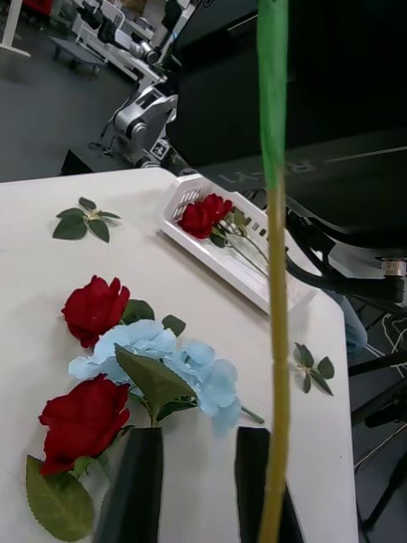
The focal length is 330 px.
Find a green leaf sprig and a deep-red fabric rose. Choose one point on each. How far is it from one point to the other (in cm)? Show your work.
Green leaf sprig: at (72, 223), depth ≈ 56.8 cm
Deep-red fabric rose: at (91, 417), depth ≈ 27.9 cm
Offset in the image plane ≈ 24.2 cm
Depth offset = 56.8 - 27.9 = 28.9 cm
Total distance = sqrt(offset in the image plane^2 + depth offset^2) = sqrt(24.2^2 + 28.9^2) = 37.7 cm
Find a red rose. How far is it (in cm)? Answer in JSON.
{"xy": [198, 219], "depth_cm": 73.6}
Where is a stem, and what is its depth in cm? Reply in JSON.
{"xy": [258, 417], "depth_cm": 47.1}
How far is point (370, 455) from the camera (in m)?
1.038
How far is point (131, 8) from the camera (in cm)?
496.7
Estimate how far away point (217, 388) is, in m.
0.317
